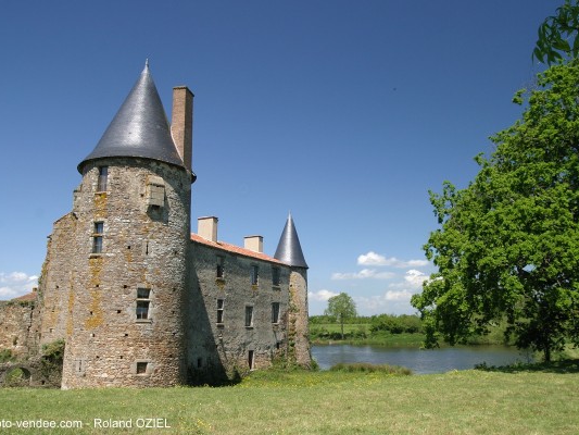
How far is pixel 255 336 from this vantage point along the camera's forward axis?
3051cm

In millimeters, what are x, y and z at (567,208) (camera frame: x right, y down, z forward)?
(10159, -337, 17772)

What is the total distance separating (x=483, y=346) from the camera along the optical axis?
6284cm

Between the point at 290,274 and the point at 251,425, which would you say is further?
the point at 290,274

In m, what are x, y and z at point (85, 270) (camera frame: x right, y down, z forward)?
(-8.14, 2.10, 19.70)

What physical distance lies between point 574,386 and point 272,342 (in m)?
20.6

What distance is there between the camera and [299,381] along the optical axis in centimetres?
2559

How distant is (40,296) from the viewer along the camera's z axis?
25.0m

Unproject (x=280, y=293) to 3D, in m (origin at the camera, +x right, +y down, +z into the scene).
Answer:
(-0.60, 5.19, 33.76)

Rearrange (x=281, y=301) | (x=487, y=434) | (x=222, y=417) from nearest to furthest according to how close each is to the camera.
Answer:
(x=487, y=434) → (x=222, y=417) → (x=281, y=301)

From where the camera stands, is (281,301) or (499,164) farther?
(281,301)

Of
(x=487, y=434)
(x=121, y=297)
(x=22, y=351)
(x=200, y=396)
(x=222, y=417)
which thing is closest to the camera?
(x=487, y=434)

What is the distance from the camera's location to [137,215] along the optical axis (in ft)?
65.2

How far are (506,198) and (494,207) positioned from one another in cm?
75

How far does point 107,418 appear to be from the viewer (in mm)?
11069

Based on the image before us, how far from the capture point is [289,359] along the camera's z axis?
33348 mm

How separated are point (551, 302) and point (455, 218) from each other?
513cm

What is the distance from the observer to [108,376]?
18553 millimetres

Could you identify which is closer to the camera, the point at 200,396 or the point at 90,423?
the point at 90,423

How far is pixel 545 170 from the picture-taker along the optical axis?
1842 cm

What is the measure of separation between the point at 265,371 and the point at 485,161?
17.8 meters

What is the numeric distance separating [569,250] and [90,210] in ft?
58.5

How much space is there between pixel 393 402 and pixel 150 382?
1030cm
